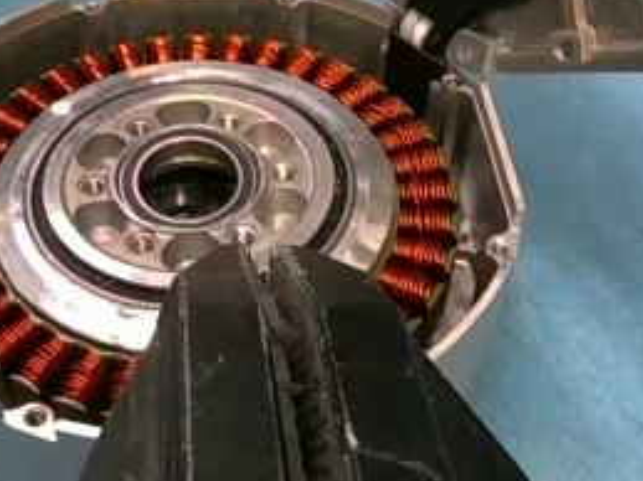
(1) From this vantage point, how far off is the spot at pixel (140, 174)?
Solution: 14.7 cm.
(2) Give me the depth of the spot at pixel (636, 105).
Solution: 21.0 cm.
(3) Give an estimate of the distance between the spot at pixel (619, 452) and the spot at pixel (636, 105).
Solution: 8.0 cm.
(4) For this image, determine the depth of the spot at pixel (363, 445).
Solution: 6.8 cm.
(5) How far apart are the spot at pixel (197, 330) and the spot at pixel (363, 445) in real space, point to point?
Solution: 1.6 cm.
(6) Can you estimate how far the spot at pixel (65, 400) is from the spot at pixel (140, 174)?
Solution: 4.0 cm.
(7) Does the spot at pixel (619, 452) fall at a range of less than 30 cm from the camera? Write 1 for yes and 0 for no.
Solution: 1
(8) Of the spot at pixel (65, 400) and the spot at pixel (197, 330), which sits deeper in the scene?
Solution: The spot at pixel (65, 400).
